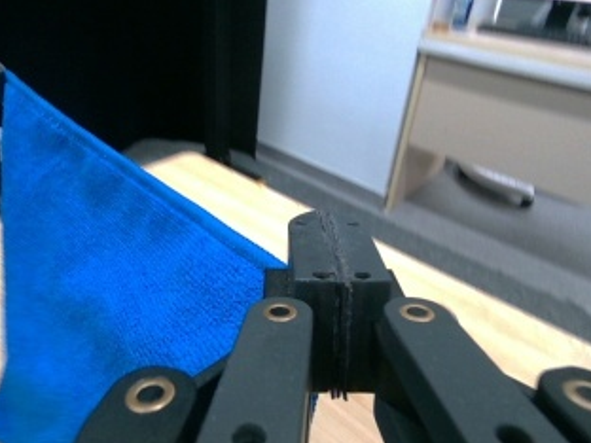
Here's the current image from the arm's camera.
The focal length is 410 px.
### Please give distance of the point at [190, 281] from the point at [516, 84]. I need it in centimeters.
Approx. 144cm.

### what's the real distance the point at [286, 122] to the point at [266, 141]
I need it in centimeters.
Approx. 19cm.

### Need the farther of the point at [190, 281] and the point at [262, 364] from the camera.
The point at [190, 281].

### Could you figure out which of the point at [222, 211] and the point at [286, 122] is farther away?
The point at [286, 122].

